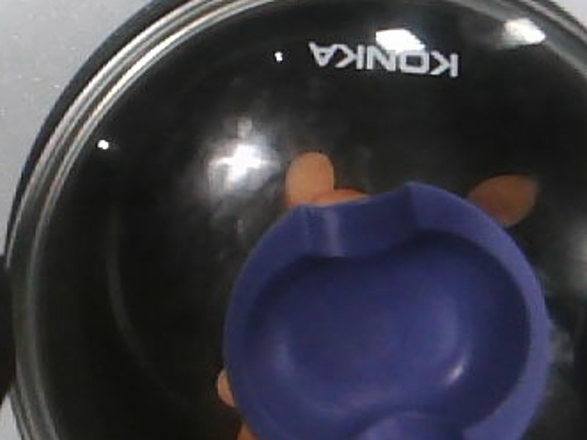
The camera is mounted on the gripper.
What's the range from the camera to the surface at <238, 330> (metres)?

Its depth is about 0.167 m.

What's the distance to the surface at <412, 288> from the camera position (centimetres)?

It's roughly 16.8 cm from the lens.

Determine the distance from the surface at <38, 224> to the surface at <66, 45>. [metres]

Straight line: 0.105 m.

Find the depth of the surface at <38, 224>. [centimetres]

Close to 21.3 cm.

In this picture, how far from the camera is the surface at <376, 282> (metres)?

0.168 m.

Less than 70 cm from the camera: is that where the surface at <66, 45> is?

Yes

